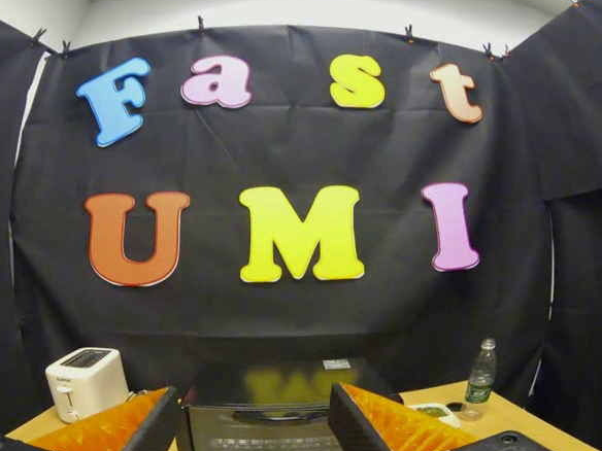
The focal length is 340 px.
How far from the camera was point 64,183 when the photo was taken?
0.771 metres

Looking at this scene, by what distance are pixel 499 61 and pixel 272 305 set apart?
1345 millimetres

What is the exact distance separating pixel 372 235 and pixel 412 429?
2.594ft

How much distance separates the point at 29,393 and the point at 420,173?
1.390 metres

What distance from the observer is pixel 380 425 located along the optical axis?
3.77 inches

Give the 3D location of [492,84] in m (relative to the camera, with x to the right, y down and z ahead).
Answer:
(0.716, -0.590, 0.954)

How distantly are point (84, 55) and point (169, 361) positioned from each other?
1.186 meters

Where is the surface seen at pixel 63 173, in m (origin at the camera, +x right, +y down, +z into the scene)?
(-0.688, -0.190, 0.774)

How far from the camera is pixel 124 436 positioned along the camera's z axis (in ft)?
0.254

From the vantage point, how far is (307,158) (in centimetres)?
89.1

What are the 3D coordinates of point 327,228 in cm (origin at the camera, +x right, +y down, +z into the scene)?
(6.9, 0.7, 85.7)

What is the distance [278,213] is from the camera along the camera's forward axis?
0.851 m

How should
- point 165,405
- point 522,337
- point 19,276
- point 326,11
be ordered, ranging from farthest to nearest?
point 326,11, point 522,337, point 19,276, point 165,405

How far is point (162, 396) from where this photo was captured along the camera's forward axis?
0.116 meters

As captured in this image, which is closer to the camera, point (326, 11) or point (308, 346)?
point (308, 346)

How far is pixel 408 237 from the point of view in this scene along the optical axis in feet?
2.797

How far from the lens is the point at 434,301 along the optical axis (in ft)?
2.732

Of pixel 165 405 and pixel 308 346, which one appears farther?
pixel 308 346

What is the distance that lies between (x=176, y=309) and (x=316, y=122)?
69.8cm

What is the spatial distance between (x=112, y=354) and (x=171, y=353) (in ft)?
0.607

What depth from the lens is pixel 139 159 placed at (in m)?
0.826

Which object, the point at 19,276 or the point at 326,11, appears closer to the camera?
the point at 19,276

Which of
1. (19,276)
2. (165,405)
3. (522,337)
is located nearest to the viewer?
(165,405)
